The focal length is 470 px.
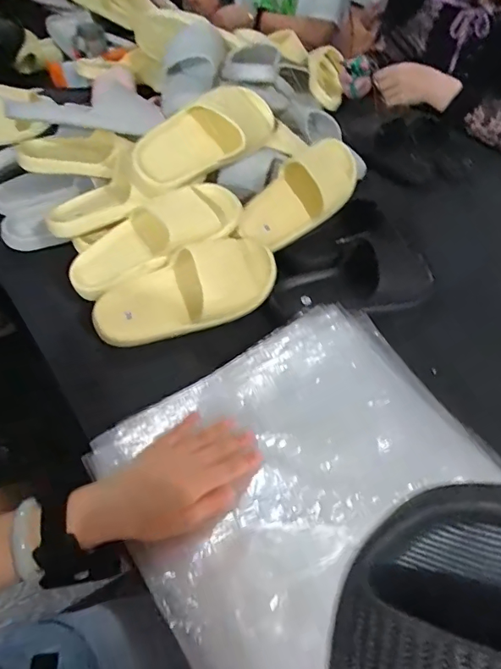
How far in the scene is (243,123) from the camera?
32.87 inches

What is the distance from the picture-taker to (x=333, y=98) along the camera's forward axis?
107.0 cm

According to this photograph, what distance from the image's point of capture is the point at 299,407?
1.754 feet

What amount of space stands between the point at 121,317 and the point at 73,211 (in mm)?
199

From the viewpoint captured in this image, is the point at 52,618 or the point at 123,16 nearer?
the point at 52,618

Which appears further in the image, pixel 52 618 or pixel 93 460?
pixel 52 618

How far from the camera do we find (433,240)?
0.859 m

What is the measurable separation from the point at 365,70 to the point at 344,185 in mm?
470

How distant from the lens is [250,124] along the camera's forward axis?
0.845m

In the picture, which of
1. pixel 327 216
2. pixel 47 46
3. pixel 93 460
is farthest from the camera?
pixel 47 46

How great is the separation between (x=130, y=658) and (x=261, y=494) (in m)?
0.321

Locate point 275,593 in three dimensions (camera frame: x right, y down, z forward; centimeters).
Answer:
(2.3, 23.4, 42.7)

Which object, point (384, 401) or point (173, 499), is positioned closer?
point (173, 499)

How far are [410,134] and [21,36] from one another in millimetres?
1282

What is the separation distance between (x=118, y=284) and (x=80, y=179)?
0.243 meters

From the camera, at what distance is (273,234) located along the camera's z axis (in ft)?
2.357

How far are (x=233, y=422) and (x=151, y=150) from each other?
40.9 cm

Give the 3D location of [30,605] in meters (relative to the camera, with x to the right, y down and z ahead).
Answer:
(-0.265, 0.327, 0.570)

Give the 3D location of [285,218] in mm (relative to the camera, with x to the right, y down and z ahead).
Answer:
(54, -178, 723)

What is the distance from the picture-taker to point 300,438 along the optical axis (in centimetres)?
51.4

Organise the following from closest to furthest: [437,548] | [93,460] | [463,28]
[437,548] → [93,460] → [463,28]

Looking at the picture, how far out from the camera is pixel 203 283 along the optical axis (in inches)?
24.36

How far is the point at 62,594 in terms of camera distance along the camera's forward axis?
22.96 inches
